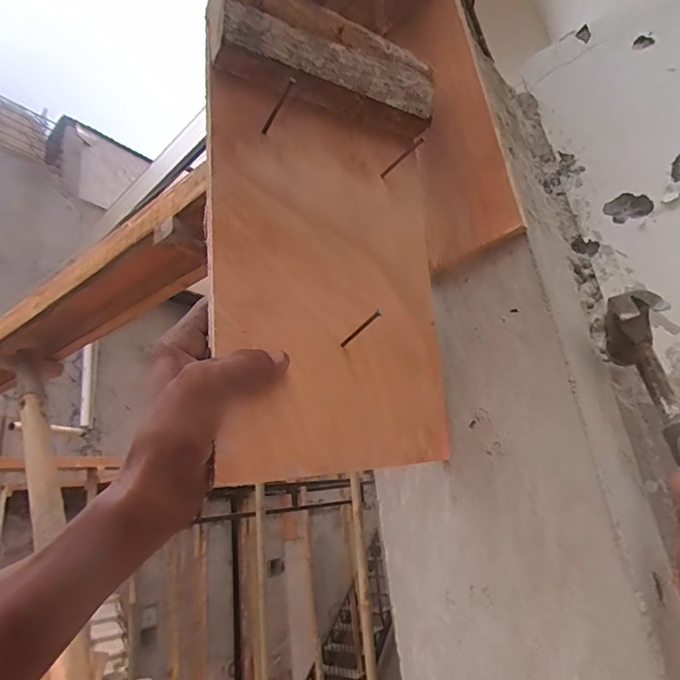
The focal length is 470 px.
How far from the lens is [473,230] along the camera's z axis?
370 millimetres

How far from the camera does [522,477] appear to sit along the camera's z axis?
320 millimetres

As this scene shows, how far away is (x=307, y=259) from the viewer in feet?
1.045

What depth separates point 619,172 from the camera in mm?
439

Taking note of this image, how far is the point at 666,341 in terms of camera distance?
386 millimetres

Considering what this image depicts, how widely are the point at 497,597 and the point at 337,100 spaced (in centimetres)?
38.5

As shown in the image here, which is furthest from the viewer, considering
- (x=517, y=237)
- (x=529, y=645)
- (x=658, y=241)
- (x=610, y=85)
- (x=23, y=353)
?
(x=23, y=353)

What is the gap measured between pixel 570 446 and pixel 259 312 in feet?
0.716

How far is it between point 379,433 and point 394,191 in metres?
0.199

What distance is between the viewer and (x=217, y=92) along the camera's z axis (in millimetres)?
314

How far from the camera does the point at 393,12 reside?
44.4 centimetres

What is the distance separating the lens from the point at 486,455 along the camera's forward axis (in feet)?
1.119

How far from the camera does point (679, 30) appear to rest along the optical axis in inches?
17.44

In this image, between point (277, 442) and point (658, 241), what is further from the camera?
point (658, 241)

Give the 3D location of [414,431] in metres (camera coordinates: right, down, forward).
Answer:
(0.055, 0.067, 0.342)

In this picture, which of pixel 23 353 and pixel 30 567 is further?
pixel 23 353

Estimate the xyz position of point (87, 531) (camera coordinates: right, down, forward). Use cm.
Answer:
(-13.7, 10.4, 25.2)

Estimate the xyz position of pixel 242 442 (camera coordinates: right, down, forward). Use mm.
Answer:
(-57, 61, 274)

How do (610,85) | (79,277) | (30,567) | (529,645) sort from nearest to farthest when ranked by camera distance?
(30,567), (529,645), (610,85), (79,277)

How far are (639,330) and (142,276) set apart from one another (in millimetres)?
1013

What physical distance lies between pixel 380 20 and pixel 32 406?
1295mm

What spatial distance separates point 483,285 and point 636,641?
243 millimetres

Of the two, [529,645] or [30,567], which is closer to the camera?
[30,567]
